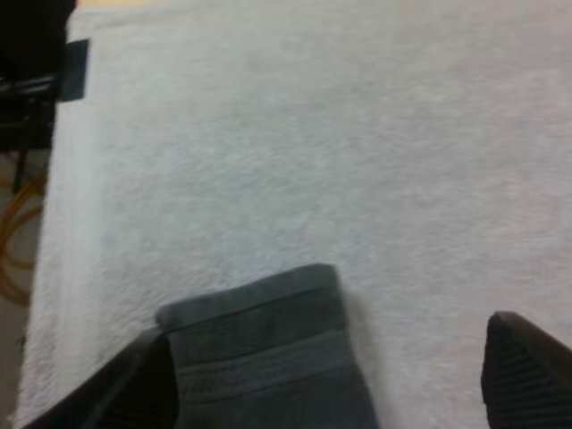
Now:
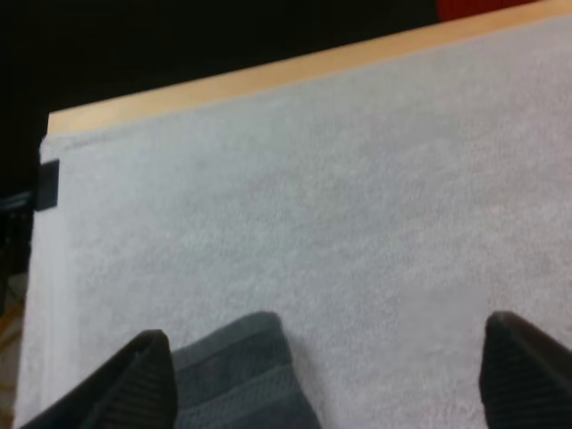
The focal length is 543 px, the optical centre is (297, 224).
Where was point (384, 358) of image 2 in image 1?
[454, 334]
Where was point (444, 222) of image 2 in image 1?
[545, 176]
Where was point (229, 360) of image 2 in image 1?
[274, 315]
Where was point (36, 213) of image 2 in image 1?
[60, 103]
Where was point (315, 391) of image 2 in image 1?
[369, 360]
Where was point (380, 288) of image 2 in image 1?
[457, 248]
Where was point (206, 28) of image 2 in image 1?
out of view
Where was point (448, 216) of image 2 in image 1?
[550, 169]
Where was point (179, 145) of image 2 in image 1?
[229, 38]
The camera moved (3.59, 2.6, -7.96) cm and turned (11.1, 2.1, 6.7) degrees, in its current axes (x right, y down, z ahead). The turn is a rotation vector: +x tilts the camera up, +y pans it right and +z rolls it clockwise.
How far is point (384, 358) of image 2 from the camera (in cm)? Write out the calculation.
Match in image 1: (454, 334)
Lens distortion: small
Without the rotation = (454, 334) rotated by (-11.1, -2.1, -6.7) degrees = (460, 428)
Shift in x = 460 - 384 = 76 px
Pixels from centre = 460 - 297 = 163 px
Depth = (focal length · move right - pixels from centre · move ahead) / shift = (543 · 3.59 - 163 · (-7.96)) / 76 = (1949.37 - (-1297.48)) / 76 = 3246.85 / 76 = 42.7 cm
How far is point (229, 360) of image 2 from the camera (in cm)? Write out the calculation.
Match in image 1: (274, 315)
Lens distortion: small
Without the rotation = (274, 315) rotated by (-11.1, -2.1, -6.7) degrees = (270, 432)
Shift in y = 432 - 360 = 72 px
Pixels from centre = 432 - 224 = 208 px
Depth = (focal length · move down - pixels from centre · move ahead) / shift = (543 · 2.6 - 208 · (-7.96)) / 72 = (1411.8 - (-1655.68)) / 72 = 3067.48 / 72 = 42.6 cm
